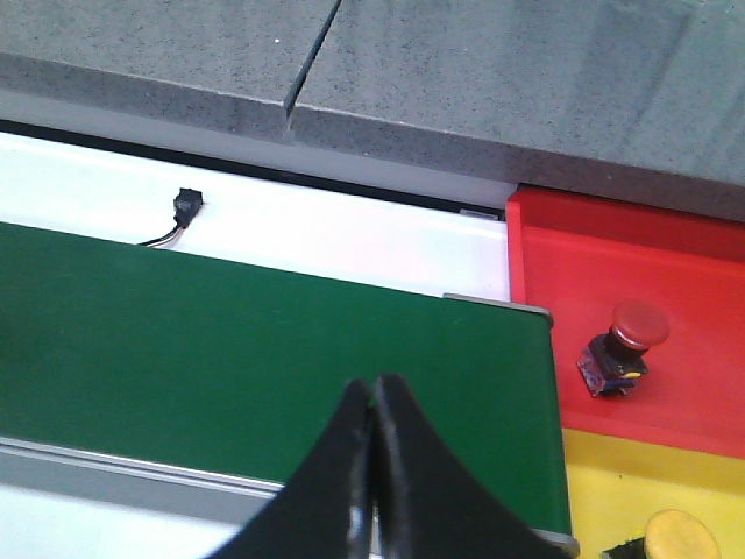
1. Does the red button located at (640, 325) surpass 1in in width?
Yes
2. Can you tell me whether the red button located at (640, 325) or the yellow cap located at (676, 535) is closer to the camera?
The yellow cap
3. What distance is the yellow tray located at (624, 480) from the camera at?
15.6in
